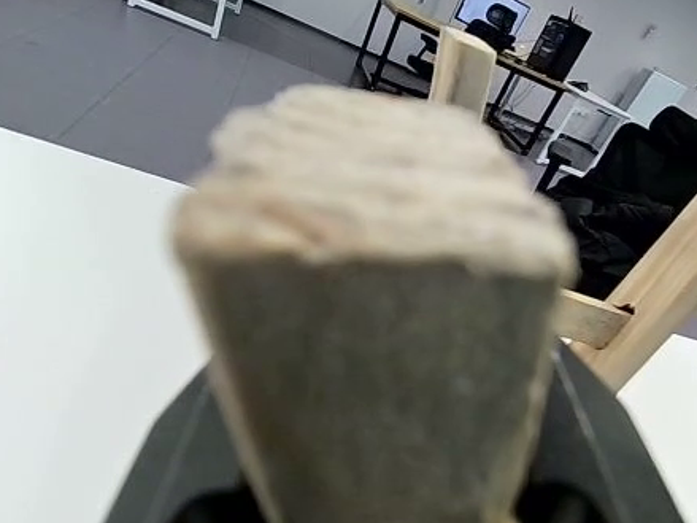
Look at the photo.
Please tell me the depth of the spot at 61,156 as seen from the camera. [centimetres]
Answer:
roughly 45.6 cm
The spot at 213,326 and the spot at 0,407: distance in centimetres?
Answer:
roughly 27.9 cm
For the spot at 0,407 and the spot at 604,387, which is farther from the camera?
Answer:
the spot at 0,407
